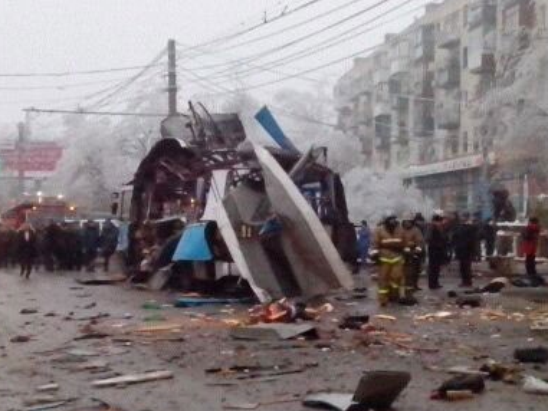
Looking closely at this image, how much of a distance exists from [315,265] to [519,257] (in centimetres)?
922

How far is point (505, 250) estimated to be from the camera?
104ft

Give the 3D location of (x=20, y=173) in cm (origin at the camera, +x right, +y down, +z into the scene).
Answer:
(-1827, -231, 7831)

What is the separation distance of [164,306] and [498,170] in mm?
13731

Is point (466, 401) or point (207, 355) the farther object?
point (207, 355)

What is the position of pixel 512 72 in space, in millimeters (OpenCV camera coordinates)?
(6631, -3710, 28486)

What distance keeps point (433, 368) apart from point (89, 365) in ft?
13.6

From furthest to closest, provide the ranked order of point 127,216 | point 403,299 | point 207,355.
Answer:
point 127,216 > point 403,299 > point 207,355

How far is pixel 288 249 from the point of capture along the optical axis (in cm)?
2061

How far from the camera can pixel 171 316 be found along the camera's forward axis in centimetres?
1886

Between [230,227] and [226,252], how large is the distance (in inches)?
61.9

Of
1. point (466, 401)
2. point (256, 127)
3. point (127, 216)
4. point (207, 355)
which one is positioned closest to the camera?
point (466, 401)

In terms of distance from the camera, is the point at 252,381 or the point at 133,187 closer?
the point at 252,381

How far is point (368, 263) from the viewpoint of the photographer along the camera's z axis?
35.9 metres

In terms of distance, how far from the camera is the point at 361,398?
29.5ft

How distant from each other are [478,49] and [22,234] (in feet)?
130

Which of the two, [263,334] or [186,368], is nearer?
[186,368]

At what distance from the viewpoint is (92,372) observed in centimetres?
1213

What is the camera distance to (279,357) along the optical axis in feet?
42.9

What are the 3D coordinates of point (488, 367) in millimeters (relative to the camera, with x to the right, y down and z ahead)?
(2342, 1773, 11151)

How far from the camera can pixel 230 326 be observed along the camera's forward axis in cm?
1681

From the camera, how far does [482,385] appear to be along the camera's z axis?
9844mm

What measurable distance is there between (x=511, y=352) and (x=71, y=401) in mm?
5714
